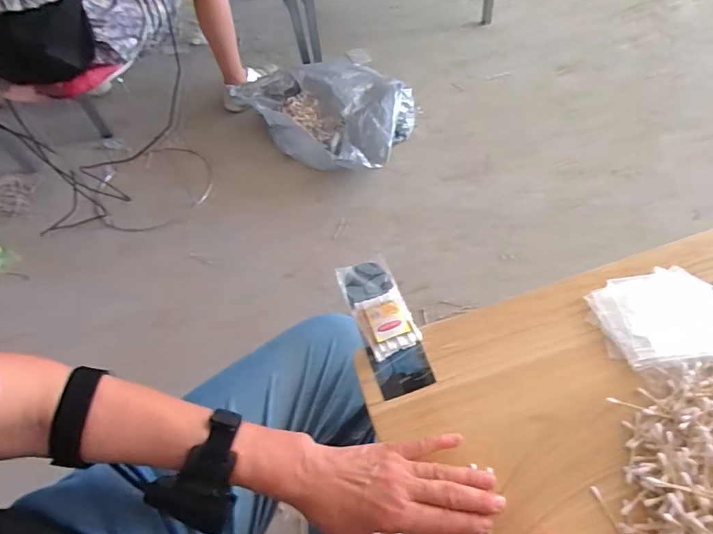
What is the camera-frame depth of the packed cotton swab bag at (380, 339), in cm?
51.9
